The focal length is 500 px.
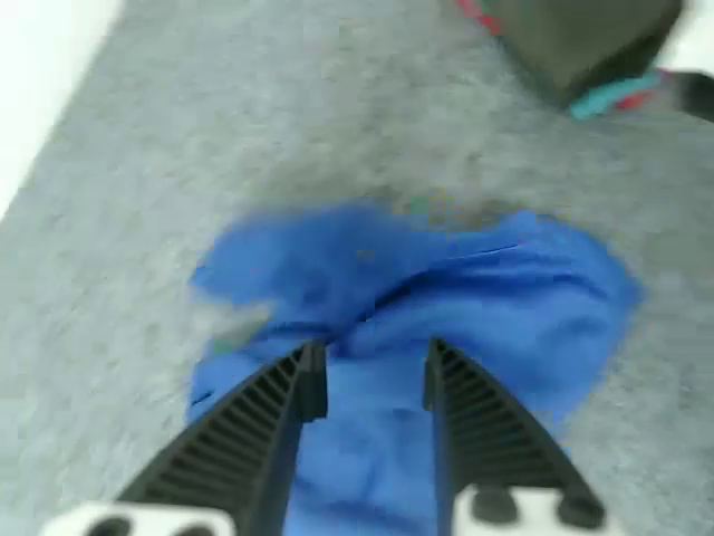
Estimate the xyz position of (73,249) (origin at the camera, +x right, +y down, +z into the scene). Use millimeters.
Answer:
(-220, -15, 394)

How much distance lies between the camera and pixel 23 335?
15.41 inches

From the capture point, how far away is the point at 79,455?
36.1 cm

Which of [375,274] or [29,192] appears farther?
[29,192]

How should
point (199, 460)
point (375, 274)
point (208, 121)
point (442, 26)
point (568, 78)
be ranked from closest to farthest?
point (199, 460) < point (568, 78) < point (375, 274) < point (442, 26) < point (208, 121)

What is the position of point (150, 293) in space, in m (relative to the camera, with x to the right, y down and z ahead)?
(-0.150, 0.018, 0.369)

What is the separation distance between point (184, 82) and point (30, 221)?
0.170 m

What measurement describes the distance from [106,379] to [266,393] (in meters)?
0.304

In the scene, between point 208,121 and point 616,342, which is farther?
point 208,121

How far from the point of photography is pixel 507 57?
32.8 centimetres

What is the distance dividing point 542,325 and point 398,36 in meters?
0.219

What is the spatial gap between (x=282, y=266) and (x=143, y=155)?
0.157 meters

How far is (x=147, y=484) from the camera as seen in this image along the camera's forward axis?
83 mm

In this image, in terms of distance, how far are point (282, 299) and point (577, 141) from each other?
0.210 meters

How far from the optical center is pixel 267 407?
10.7 cm

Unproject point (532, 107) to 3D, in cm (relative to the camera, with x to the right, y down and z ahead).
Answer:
(11.2, -10.2, 31.9)

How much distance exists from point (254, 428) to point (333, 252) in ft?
0.752

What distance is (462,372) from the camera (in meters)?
0.119

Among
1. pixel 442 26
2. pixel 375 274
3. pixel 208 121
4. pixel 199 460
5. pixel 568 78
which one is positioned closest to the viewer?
pixel 199 460

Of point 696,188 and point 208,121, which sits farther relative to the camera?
point 208,121

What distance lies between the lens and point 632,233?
0.959ft

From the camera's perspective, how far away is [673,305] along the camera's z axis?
0.920ft

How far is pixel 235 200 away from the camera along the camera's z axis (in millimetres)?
364
